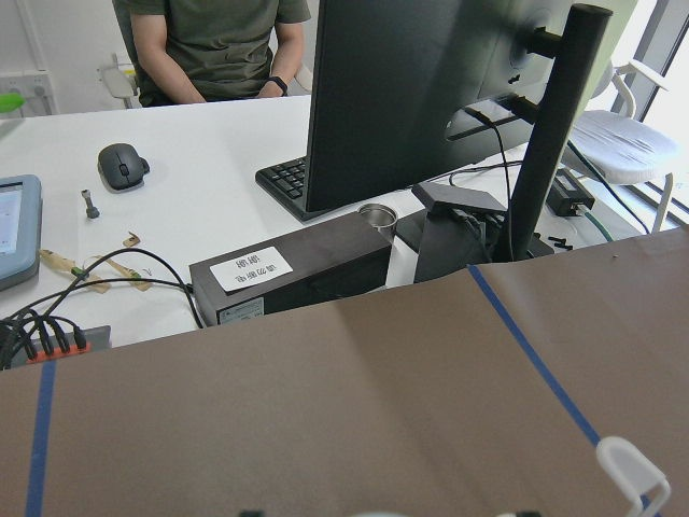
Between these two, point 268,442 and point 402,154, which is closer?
point 268,442

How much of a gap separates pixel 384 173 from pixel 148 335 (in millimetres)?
321

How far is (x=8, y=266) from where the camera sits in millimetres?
581

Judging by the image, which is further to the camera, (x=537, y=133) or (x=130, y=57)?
(x=130, y=57)

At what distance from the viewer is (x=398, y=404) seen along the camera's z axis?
1.307 feet

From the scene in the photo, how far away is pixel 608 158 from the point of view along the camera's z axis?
1615 mm

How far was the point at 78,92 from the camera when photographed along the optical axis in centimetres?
202.2

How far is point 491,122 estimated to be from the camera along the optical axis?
1.895 ft

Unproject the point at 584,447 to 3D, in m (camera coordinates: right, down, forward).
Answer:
(0.183, 0.147, 0.382)

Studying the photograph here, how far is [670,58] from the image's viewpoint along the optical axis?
210.6cm

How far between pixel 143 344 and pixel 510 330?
1.081 ft

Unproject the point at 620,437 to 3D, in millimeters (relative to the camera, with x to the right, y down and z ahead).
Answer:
(216, 142, 391)

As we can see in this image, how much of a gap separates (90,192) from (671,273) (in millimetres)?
783

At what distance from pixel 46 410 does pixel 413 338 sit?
29.9 cm

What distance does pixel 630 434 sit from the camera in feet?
1.289

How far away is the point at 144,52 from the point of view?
1319 millimetres

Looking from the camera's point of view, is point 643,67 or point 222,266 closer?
point 222,266

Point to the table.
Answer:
[215,140]
